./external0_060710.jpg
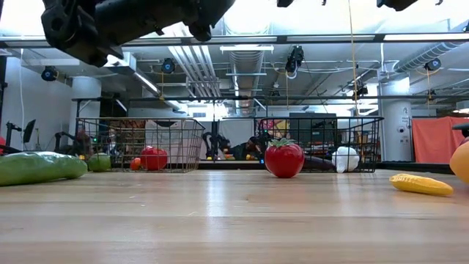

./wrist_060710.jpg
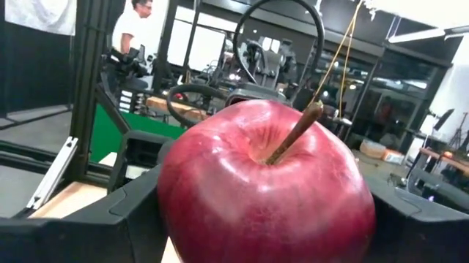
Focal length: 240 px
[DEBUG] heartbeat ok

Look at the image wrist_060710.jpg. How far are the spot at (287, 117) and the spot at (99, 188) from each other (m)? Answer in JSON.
{"answer_m": 0.59}

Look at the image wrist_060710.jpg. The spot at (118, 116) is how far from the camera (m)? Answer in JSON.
{"answer_m": 0.51}

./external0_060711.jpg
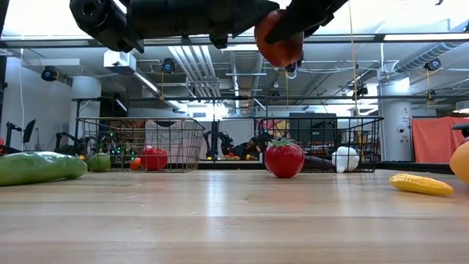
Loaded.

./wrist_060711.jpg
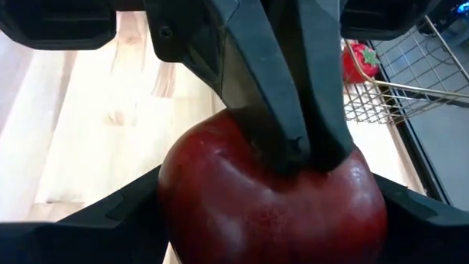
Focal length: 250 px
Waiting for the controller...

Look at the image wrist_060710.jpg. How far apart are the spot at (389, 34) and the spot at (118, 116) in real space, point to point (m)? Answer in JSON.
{"answer_m": 5.20}

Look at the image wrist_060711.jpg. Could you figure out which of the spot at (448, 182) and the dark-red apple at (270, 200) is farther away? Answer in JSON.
{"answer": "spot at (448, 182)"}

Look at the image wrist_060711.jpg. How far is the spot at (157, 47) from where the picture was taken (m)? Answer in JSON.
{"answer_m": 0.10}

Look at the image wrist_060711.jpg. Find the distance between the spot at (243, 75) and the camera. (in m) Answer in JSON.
{"answer_m": 0.06}

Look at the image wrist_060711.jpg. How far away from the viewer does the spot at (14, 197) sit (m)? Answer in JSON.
{"answer_m": 0.24}

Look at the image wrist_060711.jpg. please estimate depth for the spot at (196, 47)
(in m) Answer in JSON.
{"answer_m": 0.10}

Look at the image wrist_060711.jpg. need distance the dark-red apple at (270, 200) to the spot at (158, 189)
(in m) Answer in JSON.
{"answer_m": 0.04}

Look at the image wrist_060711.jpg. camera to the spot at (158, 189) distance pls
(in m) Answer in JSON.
{"answer_m": 0.08}

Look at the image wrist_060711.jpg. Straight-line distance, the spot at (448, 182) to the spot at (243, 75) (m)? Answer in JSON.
{"answer_m": 0.50}

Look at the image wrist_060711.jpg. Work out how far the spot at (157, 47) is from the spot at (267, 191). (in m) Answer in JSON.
{"answer_m": 0.07}

